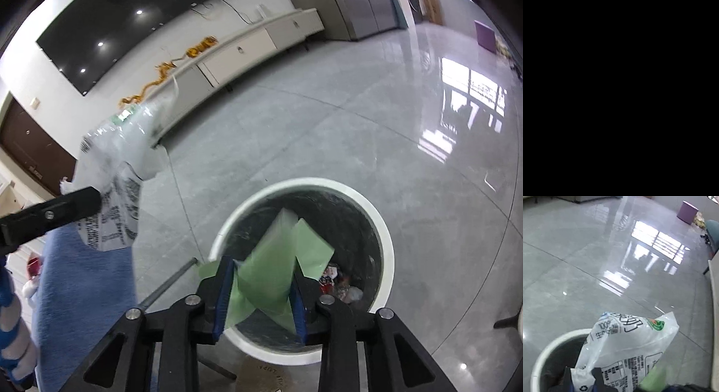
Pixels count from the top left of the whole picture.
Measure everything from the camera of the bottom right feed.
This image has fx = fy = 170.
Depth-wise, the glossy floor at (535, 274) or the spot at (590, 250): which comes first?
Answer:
the glossy floor at (535, 274)
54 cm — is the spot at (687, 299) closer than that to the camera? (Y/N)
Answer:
N
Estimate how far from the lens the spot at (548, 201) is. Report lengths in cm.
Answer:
~162.3 cm
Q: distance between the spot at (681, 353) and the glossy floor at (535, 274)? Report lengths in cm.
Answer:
~83.2 cm
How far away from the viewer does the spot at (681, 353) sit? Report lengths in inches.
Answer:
~30.4 in
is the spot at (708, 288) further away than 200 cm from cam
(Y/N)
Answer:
N
